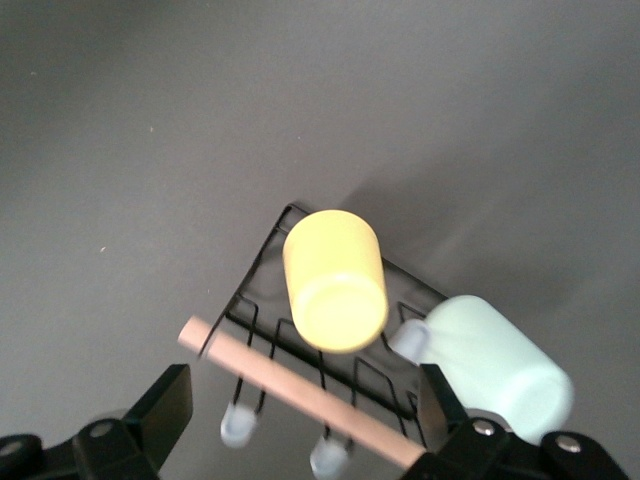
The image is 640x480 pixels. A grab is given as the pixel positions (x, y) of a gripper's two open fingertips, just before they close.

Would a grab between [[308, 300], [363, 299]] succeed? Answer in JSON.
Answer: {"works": false, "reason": "too_narrow"}

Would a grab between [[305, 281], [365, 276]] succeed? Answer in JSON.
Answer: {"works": false, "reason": "too_narrow"}

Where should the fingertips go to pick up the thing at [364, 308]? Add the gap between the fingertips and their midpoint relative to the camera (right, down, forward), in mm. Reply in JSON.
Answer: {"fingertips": [[271, 282], [398, 272]], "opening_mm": 82, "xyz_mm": [8, 23, 250]}

